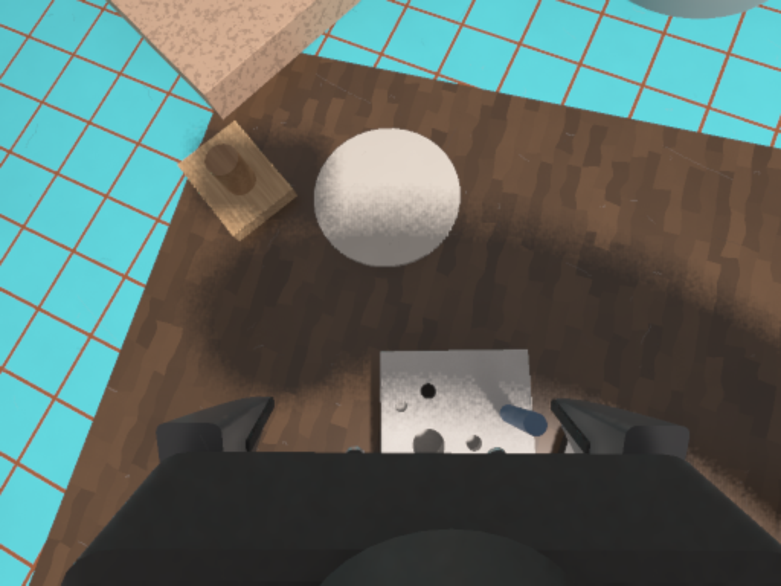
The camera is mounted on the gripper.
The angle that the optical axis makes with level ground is 78°.
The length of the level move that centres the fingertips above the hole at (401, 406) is 1 centimetre.
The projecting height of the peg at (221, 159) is 3 centimetres.
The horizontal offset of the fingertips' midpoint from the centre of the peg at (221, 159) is 17 centimetres.
